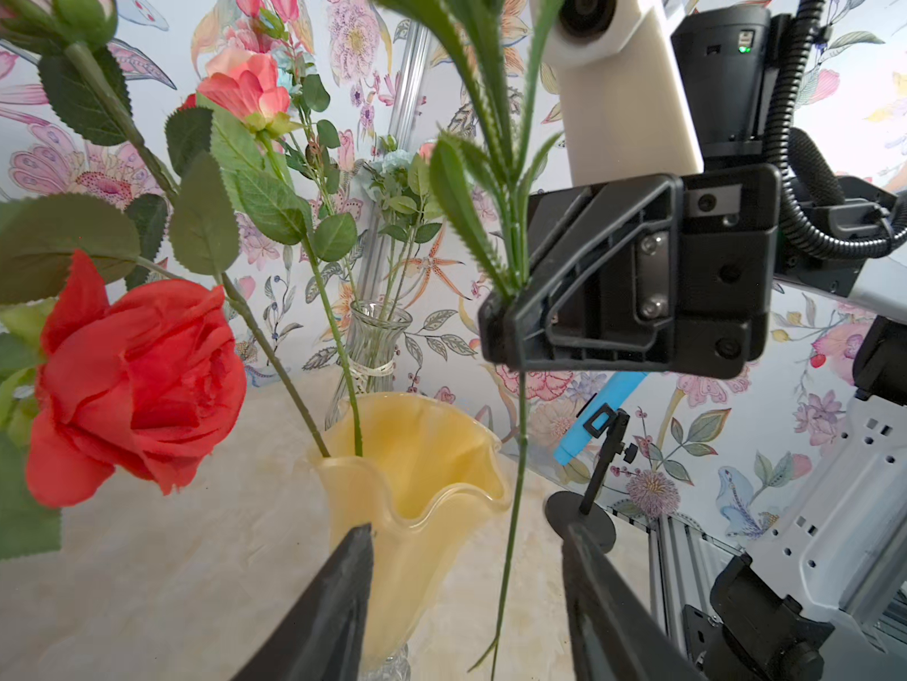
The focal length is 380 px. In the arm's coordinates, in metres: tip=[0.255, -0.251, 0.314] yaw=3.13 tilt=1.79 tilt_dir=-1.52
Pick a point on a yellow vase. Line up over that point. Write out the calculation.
Yellow vase: pixel (434, 509)
Going straight down, the gripper lands: below the picture
Gap right in the picture: about 0.002 m
Gap up in the picture: about 0.114 m
Picture right, in the arm's axes = (cos(yaw), sin(yaw)) = (cos(3.13), sin(3.13)) = (-1.000, 0.012)
Picture up, in the arm's axes = (-sin(yaw), cos(yaw)) = (-0.012, -1.000)
Move = gap right * picture right + gap up * picture up = 0.002 * (-1.000, 0.012) + 0.114 * (-0.012, -1.000) = (-0.003, -0.114) m
Target = tip + move = (0.255, -0.251) + (-0.003, -0.114) = (0.252, -0.365) m
Distance to move = sqrt((-0.003)^2 + (-0.114)^2) = 0.114 m
Lined up before the move (within 0.02 m)? 0.114 >= 0.02, so no
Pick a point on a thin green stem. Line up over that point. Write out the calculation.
Thin green stem: pixel (79, 53)
Going straight down, the gripper lands: below the picture
Gap right in the picture: about -0.186 m
Gap up in the picture: about 0.092 m
Picture right, in the arm's axes = (cos(yaw), sin(yaw)) = (cos(3.13), sin(3.13)) = (-1.000, 0.012)
Picture up, in the arm's axes = (-sin(yaw), cos(yaw)) = (-0.012, -1.000)
Move = gap right * picture right + gap up * picture up = -0.186 * (-1.000, 0.012) + 0.092 * (-0.012, -1.000) = (0.185, -0.094) m
Target = tip + move = (0.255, -0.251) + (0.185, -0.094) = (0.440, -0.345) m
Distance to move = sqrt(0.185^2 + (-0.094)^2) = 0.208 m
Lined up before the move (within 0.02 m)? 0.208 >= 0.02, so no
